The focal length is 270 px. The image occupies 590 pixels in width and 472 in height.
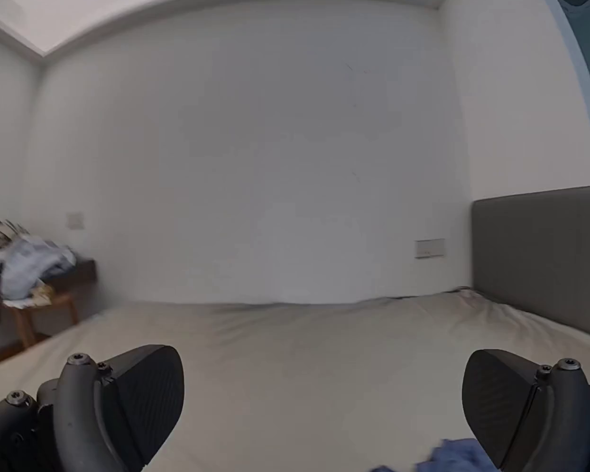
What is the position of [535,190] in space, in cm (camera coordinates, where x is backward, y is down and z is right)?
(-78.4, -17.2, 96.5)

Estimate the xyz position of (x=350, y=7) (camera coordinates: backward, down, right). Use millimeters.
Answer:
(-1251, -1416, 302)

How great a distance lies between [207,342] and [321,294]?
0.631 metres

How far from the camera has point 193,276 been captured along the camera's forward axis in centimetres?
138.5

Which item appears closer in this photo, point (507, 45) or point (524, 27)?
point (524, 27)

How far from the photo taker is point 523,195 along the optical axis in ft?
2.680

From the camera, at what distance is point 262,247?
1.354m

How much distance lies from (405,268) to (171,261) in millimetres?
1246

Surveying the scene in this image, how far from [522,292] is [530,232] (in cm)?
25.9

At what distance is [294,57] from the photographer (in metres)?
1.294

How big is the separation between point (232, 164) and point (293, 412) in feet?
3.789

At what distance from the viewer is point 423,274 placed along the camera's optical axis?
130.9 cm

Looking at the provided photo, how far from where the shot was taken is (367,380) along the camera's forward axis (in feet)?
2.101

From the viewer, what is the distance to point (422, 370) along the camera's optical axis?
64.1cm

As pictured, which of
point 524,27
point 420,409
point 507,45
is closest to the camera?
point 420,409

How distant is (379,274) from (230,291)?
2.535ft

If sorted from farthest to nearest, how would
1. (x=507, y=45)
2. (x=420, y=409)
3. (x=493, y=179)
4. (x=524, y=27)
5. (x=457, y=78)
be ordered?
(x=457, y=78) > (x=493, y=179) > (x=507, y=45) > (x=524, y=27) > (x=420, y=409)

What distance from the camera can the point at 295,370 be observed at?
73.1 centimetres

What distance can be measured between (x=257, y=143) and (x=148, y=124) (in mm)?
704

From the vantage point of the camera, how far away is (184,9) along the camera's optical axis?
1.288 m

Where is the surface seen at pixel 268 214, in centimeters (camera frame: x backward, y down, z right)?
(-134.4, -10.6, -13.5)

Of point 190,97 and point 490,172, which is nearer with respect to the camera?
point 490,172

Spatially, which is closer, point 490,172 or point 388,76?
point 490,172
